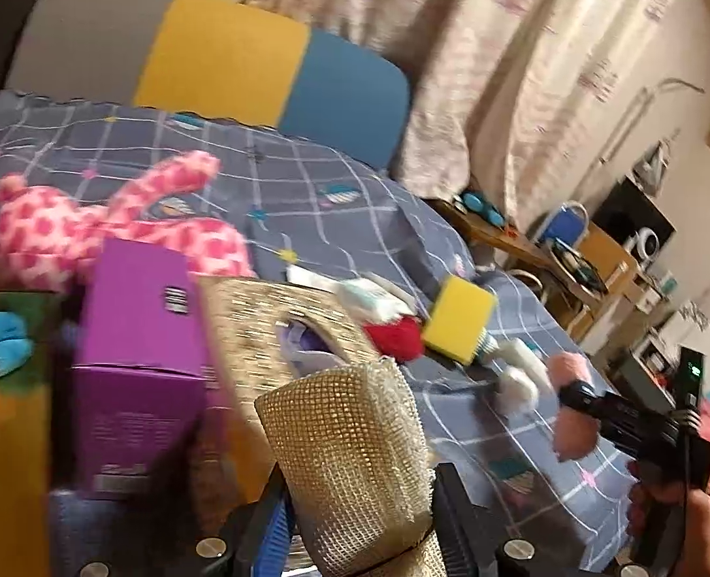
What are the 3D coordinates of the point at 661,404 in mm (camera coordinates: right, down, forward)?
(2040, 660, 2015)

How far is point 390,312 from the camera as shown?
1.509 ft

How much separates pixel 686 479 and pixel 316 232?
62.6cm

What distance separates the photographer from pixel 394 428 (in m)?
0.10

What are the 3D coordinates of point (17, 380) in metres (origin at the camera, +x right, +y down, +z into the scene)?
(-0.246, 0.051, 0.209)

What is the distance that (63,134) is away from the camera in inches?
21.94

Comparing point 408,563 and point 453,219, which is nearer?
point 408,563

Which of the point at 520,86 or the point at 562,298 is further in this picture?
the point at 562,298

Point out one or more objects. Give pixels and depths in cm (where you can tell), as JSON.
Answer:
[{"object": "purple carton", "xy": [138, 353], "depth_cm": 14.9}, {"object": "pink roll", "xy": [573, 441], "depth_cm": 32.3}, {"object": "colour-block headboard", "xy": [223, 59], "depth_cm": 84.3}, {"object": "rolled beige mesh cloth", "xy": [354, 444]}]

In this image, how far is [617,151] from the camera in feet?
6.01

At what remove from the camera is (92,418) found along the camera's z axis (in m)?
0.14

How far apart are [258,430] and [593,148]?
231.6 cm

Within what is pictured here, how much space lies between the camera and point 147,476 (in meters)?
0.18

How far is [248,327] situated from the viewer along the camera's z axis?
21.0 cm

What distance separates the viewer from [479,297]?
0.51 meters

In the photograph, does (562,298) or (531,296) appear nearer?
(531,296)

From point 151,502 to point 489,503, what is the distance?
28.4cm

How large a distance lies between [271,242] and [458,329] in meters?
0.27
